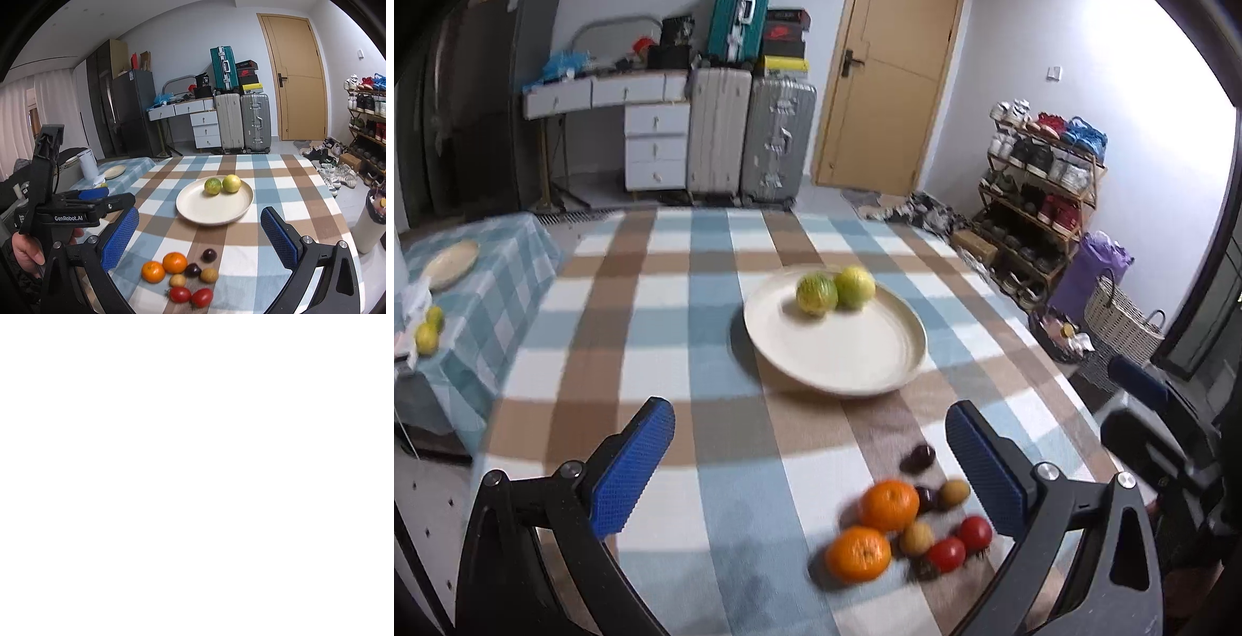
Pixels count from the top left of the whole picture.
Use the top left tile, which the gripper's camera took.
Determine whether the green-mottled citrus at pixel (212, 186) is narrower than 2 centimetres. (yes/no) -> No
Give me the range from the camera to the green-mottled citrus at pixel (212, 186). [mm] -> Around 388 millimetres.
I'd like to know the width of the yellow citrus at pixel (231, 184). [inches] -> The yellow citrus at pixel (231, 184): about 2.0 inches.
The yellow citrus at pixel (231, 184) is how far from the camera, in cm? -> The depth is 38.3 centimetres.
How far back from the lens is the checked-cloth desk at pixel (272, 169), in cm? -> It's about 48.5 centimetres away.
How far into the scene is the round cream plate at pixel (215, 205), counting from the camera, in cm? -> Estimated at 36.8 centimetres.
